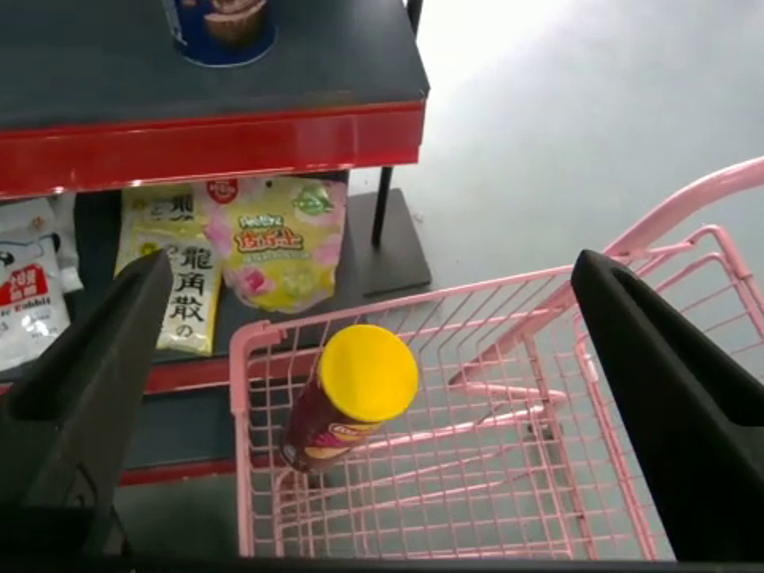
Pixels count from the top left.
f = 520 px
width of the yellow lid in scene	6.6 centimeters
